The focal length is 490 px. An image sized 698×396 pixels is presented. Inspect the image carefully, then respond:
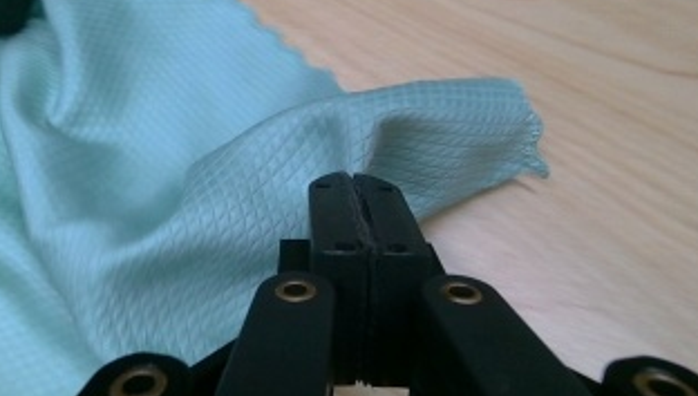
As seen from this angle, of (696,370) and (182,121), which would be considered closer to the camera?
(696,370)

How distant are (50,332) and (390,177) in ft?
0.34

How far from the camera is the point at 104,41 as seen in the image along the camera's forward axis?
16.3 centimetres

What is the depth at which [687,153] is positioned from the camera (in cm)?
15.9

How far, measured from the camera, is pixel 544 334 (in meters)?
0.13

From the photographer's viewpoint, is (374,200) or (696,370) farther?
(696,370)

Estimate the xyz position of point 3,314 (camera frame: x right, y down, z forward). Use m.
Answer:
(-0.099, 0.034, 0.131)

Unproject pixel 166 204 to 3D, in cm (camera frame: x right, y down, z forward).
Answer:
(-5.3, 0.2, 13.8)

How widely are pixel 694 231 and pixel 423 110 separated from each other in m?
0.09

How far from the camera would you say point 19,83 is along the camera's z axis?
0.15 meters

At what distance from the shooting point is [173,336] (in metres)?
0.12

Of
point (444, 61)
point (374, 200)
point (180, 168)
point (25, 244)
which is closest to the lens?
point (374, 200)

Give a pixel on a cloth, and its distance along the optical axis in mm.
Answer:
(419, 133), 119 mm

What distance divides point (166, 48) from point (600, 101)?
0.15 m

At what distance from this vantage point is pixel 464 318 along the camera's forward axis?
2.69 inches

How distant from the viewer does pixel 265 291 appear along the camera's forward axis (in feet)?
0.23

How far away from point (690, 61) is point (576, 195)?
7.1cm

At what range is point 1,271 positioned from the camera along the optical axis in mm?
133
